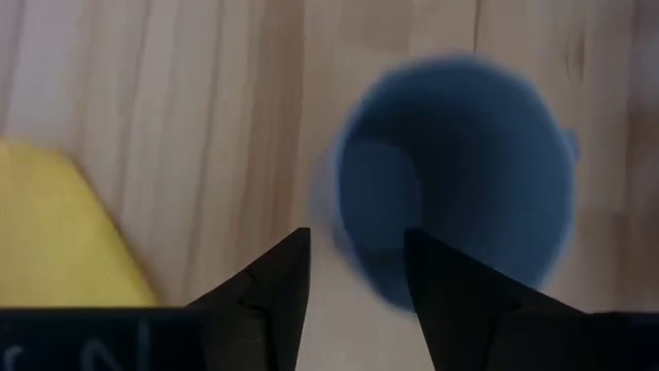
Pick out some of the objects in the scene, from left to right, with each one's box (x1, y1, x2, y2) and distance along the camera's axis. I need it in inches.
1. yellow cloth: [0, 140, 155, 306]; 6.0 in
2. blue cup: [312, 57, 577, 310]; 6.3 in

